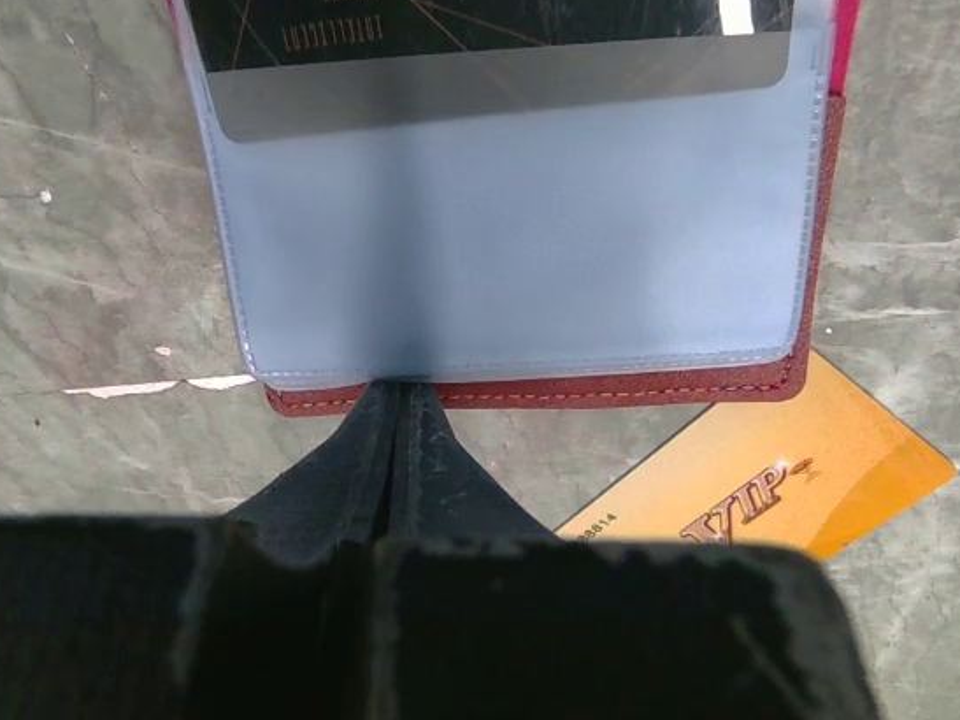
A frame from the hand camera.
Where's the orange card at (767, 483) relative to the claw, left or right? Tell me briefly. With the gripper as reference, the orange card at (767, 483) sits to the right.
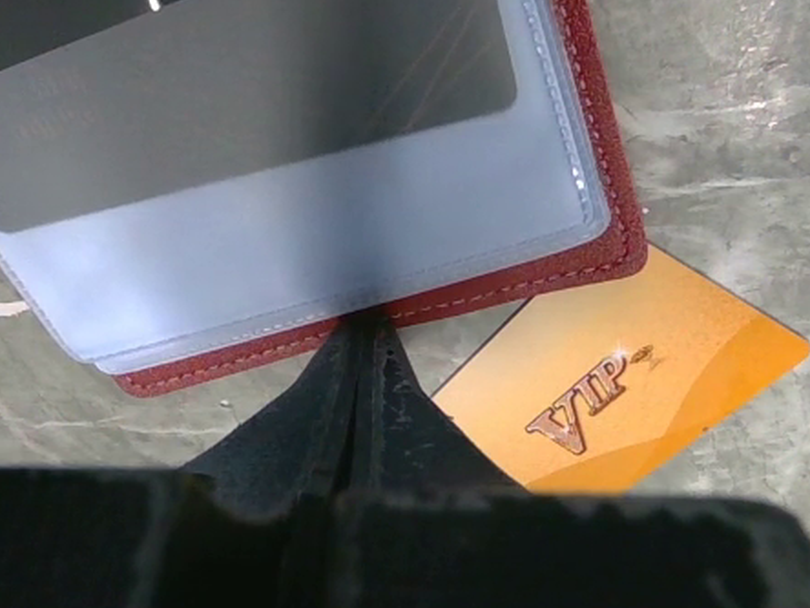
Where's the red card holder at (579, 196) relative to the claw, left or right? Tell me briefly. With the gripper as reference, the red card holder at (579, 196) sits to the right.
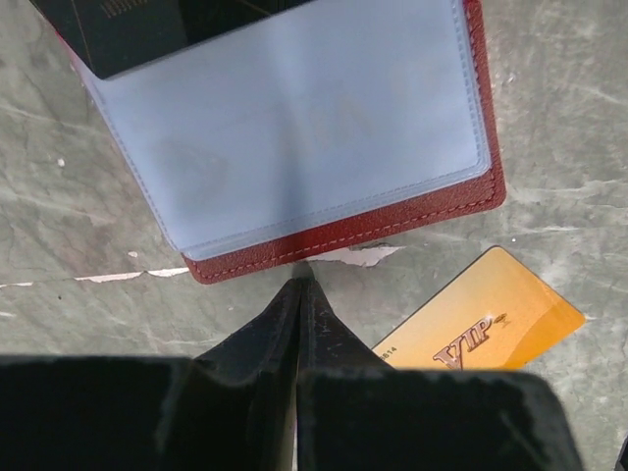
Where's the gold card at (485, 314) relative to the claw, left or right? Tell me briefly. With the gripper as reference, the gold card at (485, 314) sits to the right.
